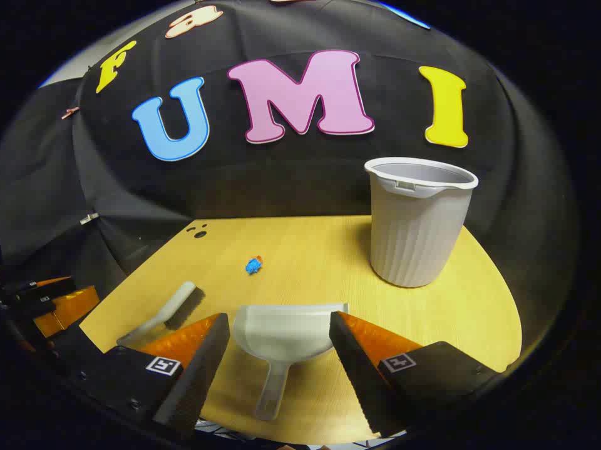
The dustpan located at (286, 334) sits 29 cm from the camera.
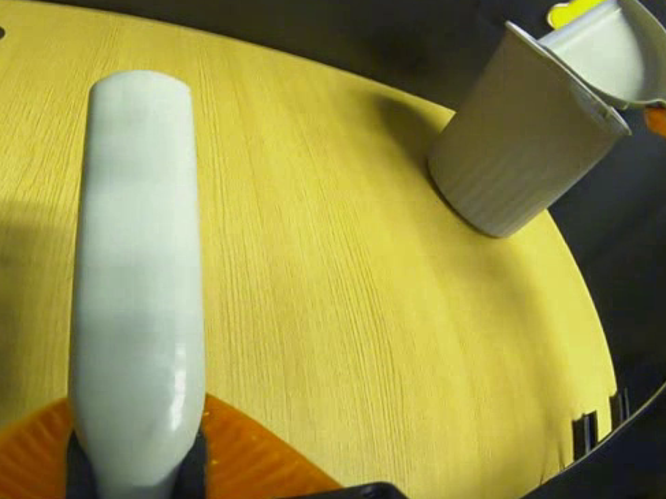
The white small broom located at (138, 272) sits 11 cm from the camera.
